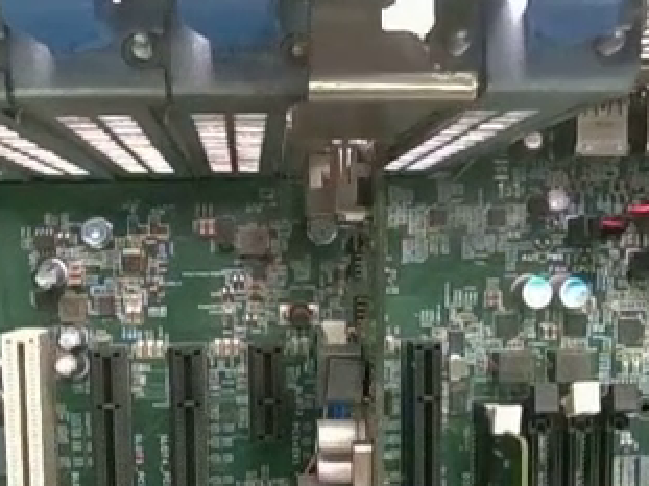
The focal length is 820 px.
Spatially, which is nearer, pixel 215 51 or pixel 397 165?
pixel 215 51

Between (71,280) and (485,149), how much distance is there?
0.351 feet

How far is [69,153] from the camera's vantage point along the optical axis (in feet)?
0.511

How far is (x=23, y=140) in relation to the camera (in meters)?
0.138

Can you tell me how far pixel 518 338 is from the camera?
0.218 metres

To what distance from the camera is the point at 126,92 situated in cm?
10.7

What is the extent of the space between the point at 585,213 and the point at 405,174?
0.049 meters

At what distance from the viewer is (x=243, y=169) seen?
0.650 ft

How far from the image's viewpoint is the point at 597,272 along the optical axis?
0.220 meters

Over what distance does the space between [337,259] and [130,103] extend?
0.359 feet

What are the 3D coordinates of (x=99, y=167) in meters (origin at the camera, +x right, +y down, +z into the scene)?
(-0.051, -0.017, 0.185)

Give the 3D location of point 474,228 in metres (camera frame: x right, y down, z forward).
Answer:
(0.039, -0.003, 0.218)

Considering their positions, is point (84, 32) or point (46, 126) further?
point (46, 126)

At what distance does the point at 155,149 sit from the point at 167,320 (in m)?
0.066

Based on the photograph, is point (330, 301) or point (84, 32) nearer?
point (84, 32)

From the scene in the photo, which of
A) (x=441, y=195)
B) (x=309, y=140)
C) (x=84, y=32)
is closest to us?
(x=84, y=32)

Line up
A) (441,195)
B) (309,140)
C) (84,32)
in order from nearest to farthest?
1. (84,32)
2. (309,140)
3. (441,195)

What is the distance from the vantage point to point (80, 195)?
208 mm

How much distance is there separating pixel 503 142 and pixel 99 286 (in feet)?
0.352

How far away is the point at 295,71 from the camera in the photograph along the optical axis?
0.355 ft

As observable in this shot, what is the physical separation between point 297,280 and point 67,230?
0.060m

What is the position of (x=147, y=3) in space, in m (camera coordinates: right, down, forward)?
(-0.022, -0.029, 0.104)

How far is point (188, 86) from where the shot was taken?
0.351ft
